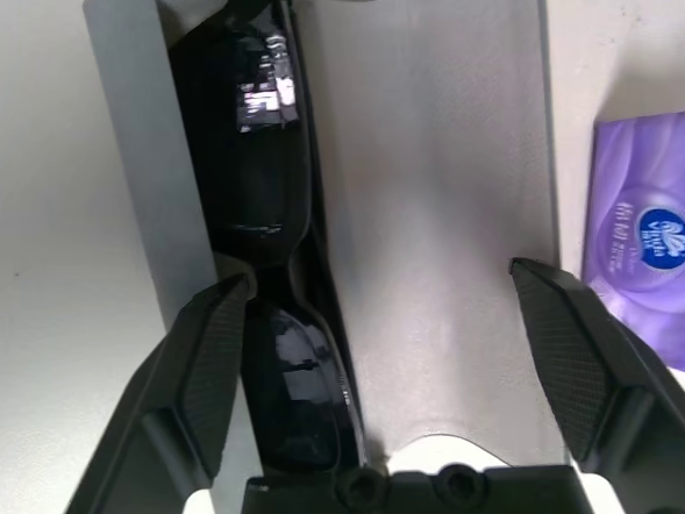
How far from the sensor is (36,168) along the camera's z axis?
128 millimetres

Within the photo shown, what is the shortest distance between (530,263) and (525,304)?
11 mm

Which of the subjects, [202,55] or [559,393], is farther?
[202,55]

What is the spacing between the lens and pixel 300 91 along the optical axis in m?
0.120

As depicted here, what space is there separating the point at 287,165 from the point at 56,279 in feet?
0.250

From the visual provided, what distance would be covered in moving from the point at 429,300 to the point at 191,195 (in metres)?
0.082

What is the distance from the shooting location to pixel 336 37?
138 mm

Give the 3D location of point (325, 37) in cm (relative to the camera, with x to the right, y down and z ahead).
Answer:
(-0.5, -6.6, 13.8)

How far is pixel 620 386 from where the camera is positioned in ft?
0.246

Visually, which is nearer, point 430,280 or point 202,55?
point 202,55

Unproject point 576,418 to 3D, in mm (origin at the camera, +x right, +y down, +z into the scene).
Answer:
(46, 32, 88)

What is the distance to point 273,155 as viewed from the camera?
12.4 centimetres

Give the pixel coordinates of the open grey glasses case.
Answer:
[432, 215]

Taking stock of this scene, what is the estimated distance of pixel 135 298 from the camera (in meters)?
0.143

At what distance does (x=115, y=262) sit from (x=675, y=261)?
0.222m

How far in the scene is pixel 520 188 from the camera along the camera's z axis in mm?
122

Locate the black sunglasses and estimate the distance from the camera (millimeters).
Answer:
(263, 262), 126 millimeters

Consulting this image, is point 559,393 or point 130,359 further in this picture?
point 130,359

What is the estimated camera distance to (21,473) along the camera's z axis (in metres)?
0.133
